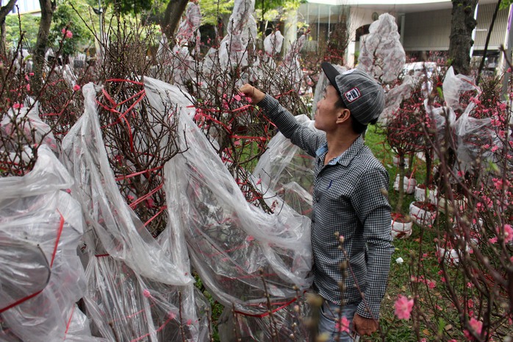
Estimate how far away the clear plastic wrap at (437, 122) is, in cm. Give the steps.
Opposite edges: (425, 99), (440, 140)
Physical span ≈ 40.4 cm
Apparent span = √((440 − 425)² + (140 − 99)²) = 44 px
Focal length ≈ 400 px
Distance from the camera = focal length × physical span ÷ apparent span = 400 × 40.4 ÷ 44 = 367.3 cm
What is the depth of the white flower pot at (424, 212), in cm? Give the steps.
Opposite edges: (409, 213), (436, 213)
Physical span ≈ 31.3 cm
Apparent span = 436 − 409 = 27 px
Distance from the camera = focal length × physical span ÷ apparent span = 400 × 31.3 ÷ 27 = 463.7 cm
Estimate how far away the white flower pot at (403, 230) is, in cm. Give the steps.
Opposite edges: (391, 229), (412, 229)
Physical span ≈ 22.1 cm
Apparent span = 412 − 391 = 21 px
Distance from the camera = focal length × physical span ÷ apparent span = 400 × 22.1 ÷ 21 = 421.0 cm
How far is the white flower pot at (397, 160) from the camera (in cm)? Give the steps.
Opposite edges: (392, 160), (408, 162)
Physical span ≈ 27.4 cm
Apparent span = √((408 − 392)² + (162 − 160)²) = 16 px
Distance from the camera = focal length × physical span ÷ apparent span = 400 × 27.4 ÷ 16 = 685.0 cm
